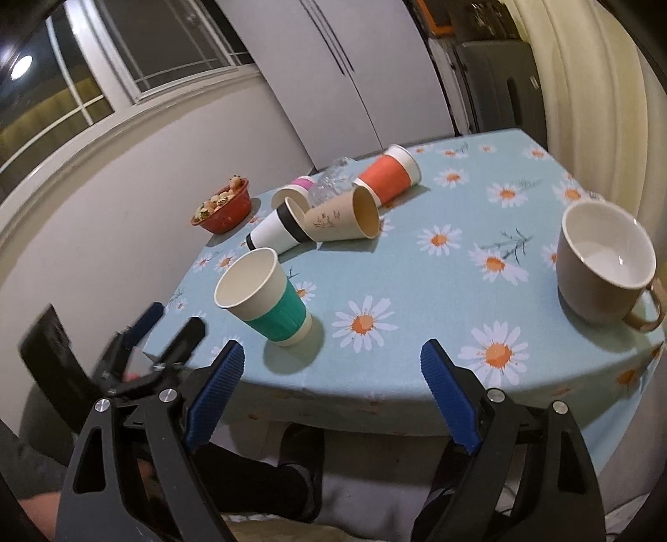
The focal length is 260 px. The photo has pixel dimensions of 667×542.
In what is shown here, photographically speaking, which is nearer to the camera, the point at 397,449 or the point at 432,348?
the point at 432,348

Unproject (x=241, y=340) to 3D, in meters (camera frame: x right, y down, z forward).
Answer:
(-0.116, 0.082, 0.312)

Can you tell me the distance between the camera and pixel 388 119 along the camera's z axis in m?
1.363

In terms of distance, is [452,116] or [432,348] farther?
[452,116]

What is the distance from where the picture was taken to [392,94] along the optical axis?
1.220 m

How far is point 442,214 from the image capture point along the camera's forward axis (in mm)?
307

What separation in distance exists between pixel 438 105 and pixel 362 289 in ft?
5.019

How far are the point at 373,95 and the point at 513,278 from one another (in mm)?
1531

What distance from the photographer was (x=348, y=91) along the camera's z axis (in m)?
1.267

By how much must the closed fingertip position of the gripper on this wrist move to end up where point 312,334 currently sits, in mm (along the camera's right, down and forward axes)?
(-20, 24, 141)

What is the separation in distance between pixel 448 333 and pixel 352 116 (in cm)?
160.8

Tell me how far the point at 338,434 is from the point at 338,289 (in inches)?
18.09

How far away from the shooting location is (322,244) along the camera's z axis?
376 millimetres

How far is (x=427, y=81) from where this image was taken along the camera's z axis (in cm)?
109.8

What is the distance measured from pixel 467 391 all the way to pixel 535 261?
21.0cm

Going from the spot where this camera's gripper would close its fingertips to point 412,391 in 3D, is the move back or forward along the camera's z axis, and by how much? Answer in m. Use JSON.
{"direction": "forward", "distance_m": 0.054}

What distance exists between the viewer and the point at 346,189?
1.227 feet

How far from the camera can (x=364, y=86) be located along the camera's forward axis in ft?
3.998

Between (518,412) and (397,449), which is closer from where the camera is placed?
(518,412)

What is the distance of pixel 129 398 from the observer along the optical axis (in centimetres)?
11.7

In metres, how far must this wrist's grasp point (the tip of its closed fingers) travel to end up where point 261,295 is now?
0.105

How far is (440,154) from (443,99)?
120.5 centimetres

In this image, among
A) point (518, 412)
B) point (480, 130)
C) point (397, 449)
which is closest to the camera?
point (518, 412)

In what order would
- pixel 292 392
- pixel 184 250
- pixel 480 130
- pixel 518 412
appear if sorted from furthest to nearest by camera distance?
pixel 480 130
pixel 184 250
pixel 292 392
pixel 518 412

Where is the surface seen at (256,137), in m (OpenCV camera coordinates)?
(-0.415, -0.784, 1.238)

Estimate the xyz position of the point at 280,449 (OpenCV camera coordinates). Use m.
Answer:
(-0.128, 0.442, 0.541)

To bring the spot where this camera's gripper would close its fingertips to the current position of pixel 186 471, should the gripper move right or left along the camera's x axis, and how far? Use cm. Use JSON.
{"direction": "left", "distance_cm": 3.7}
